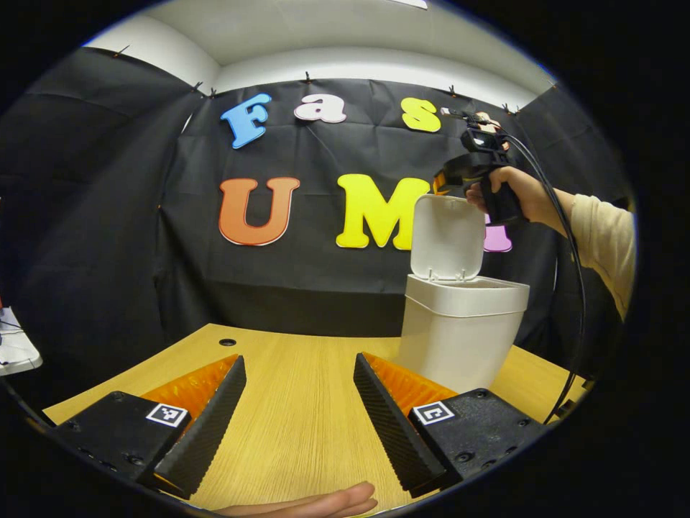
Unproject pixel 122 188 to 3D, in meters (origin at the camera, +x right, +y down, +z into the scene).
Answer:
(-0.780, -0.310, 0.495)

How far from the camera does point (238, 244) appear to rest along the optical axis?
2.415 feet

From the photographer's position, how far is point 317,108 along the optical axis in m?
0.804

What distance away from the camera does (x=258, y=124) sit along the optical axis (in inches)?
30.66

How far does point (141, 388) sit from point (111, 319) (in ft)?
1.576

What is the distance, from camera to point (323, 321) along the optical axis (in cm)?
75.6

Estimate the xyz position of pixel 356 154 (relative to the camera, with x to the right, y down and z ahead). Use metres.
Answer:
(0.058, -0.456, 0.807)

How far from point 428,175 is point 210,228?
88.4cm

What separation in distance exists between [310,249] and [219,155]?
589 mm

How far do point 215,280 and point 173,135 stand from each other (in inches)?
31.52

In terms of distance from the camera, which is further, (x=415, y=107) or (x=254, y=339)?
(x=415, y=107)

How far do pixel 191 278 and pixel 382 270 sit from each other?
27.61 inches

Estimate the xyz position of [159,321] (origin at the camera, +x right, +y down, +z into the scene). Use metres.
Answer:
(-0.739, 0.293, 0.673)

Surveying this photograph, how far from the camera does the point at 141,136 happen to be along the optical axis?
0.514 meters

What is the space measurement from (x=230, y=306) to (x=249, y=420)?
21.12 inches

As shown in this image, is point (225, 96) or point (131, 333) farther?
point (225, 96)

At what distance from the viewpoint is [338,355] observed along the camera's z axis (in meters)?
0.594

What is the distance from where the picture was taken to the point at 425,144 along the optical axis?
86.2 cm

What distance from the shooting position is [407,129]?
2.802ft

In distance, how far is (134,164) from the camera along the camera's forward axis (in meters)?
0.525

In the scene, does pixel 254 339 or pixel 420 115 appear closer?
pixel 254 339
